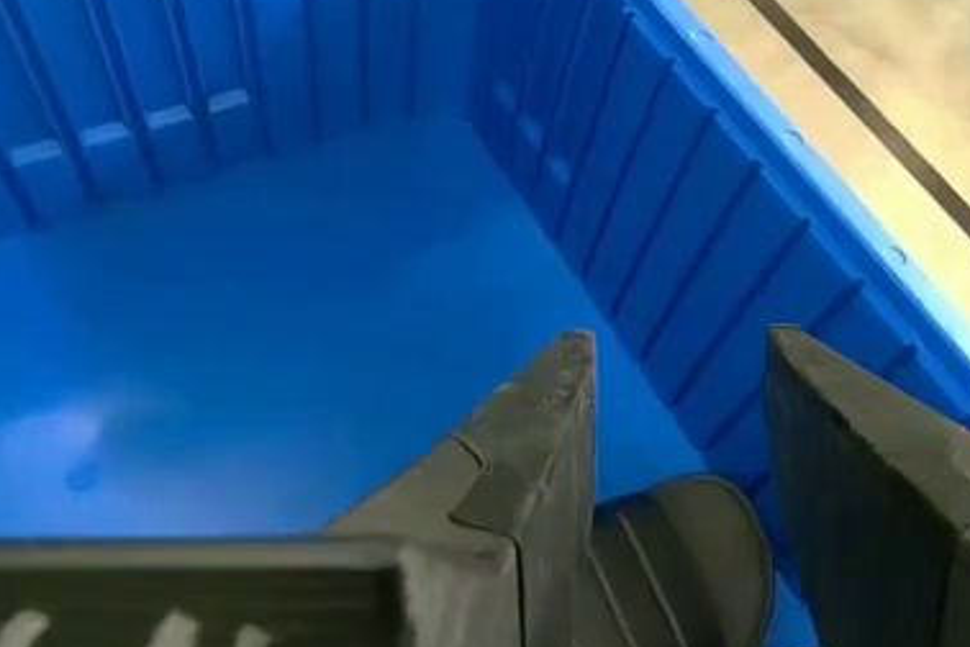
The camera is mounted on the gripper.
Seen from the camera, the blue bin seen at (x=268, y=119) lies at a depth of 0.487m.
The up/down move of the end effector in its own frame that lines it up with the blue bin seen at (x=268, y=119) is 0.061m down.
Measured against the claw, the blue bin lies left.
